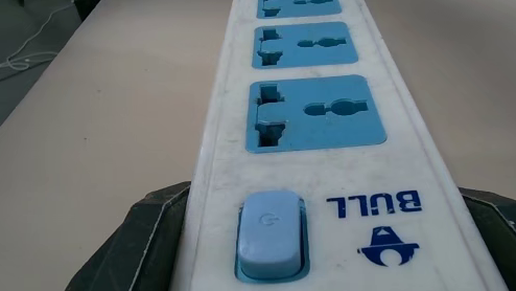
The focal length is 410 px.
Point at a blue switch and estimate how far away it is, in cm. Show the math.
Pixel: (267, 233)
Endpoints: (237, 236), (307, 236)
Apparent size = 307 - 237 = 70 px
Actual size ~ 1.2 cm
Depth = focal length * actual size / apparent size = 410 * 1.2 / 70 = 7.0 cm
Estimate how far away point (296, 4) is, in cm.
16.0
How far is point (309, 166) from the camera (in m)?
0.085
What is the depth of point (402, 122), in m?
0.097
